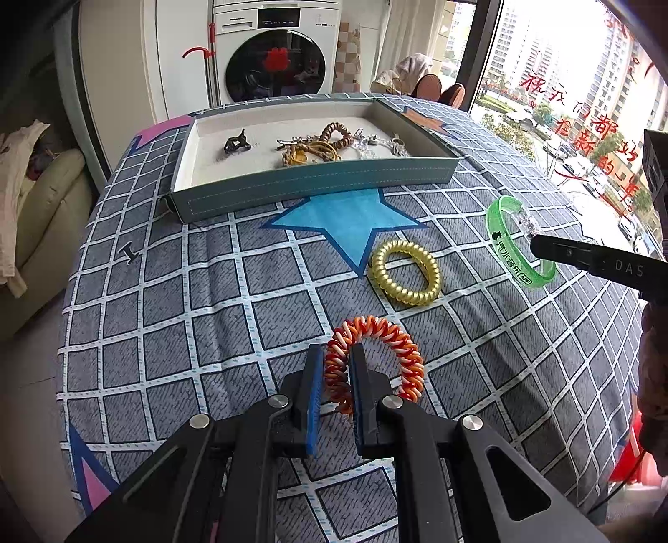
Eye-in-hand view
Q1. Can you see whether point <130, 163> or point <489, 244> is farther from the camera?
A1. Point <130, 163> lies farther out.

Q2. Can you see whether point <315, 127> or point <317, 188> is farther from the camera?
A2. Point <315, 127> lies farther out.

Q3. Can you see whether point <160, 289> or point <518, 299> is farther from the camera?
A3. Point <518, 299> lies farther out.

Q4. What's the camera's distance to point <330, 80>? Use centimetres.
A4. About 104.8 centimetres.

